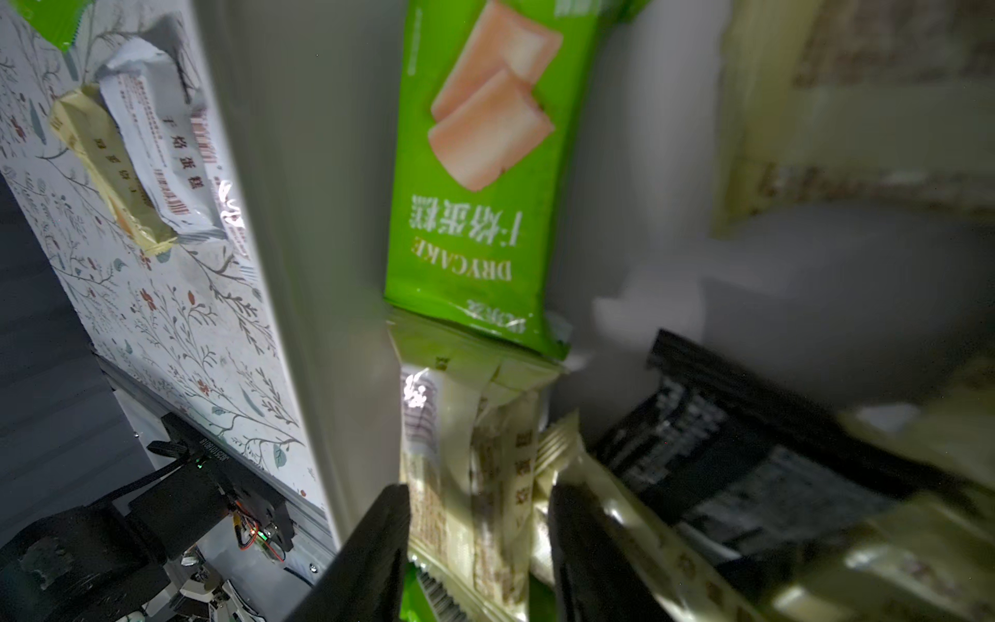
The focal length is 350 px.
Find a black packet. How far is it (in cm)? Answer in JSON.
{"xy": [737, 458], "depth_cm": 7.1}
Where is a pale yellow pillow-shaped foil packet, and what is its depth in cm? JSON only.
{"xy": [81, 122], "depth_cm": 17.5}
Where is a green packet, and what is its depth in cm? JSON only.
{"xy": [495, 68], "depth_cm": 6.8}
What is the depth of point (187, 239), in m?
0.197
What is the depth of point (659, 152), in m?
0.076
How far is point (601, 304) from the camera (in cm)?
9.5
